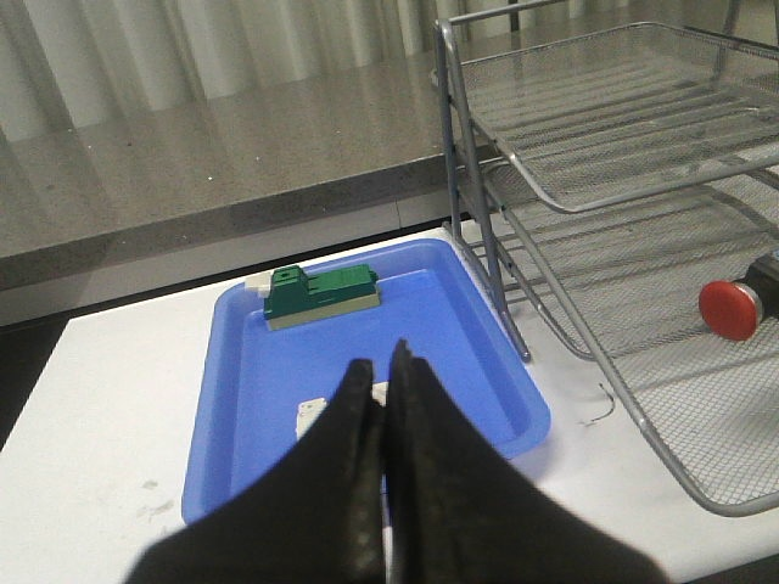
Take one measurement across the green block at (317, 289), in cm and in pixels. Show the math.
Physical span: about 11.5 cm
Edges: (265, 302), (376, 275)
Span in pixels = sqrt((376 - 265)^2 + (302 - 275)^2) = 114 px
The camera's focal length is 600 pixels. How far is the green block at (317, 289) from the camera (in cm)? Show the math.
Depth = focal length * physical span / span in pixels = 600 * 11.5 / 114 = 60.5 cm
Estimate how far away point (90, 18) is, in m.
1.10
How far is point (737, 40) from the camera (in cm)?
55.0
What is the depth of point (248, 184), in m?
0.74
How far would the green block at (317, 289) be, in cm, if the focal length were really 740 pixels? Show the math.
Depth = focal length * physical span / span in pixels = 740 * 11.5 / 114 = 74.6 cm
